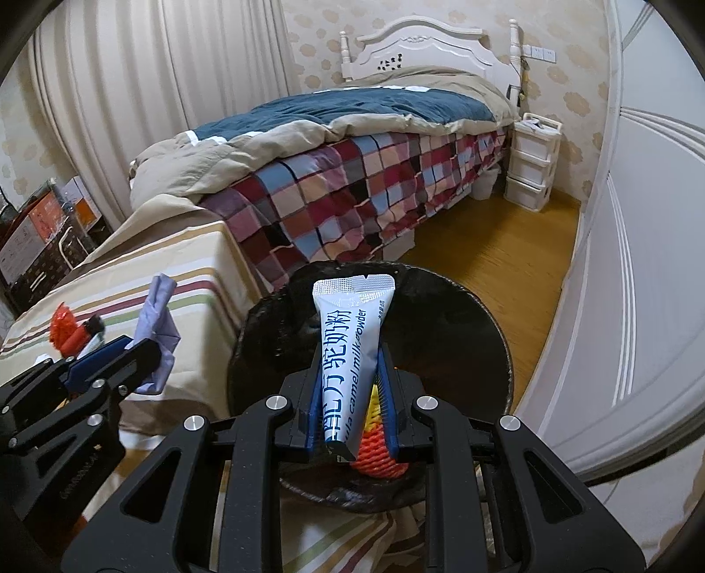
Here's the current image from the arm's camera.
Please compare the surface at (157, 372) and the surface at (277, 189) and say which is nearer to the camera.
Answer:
the surface at (157, 372)
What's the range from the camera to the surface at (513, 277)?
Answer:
103.6 cm
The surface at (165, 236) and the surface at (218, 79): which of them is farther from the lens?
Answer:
the surface at (218, 79)
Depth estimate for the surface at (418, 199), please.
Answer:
87.1 cm
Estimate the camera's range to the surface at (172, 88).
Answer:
117.5 cm
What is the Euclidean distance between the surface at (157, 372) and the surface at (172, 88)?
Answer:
208.9 cm
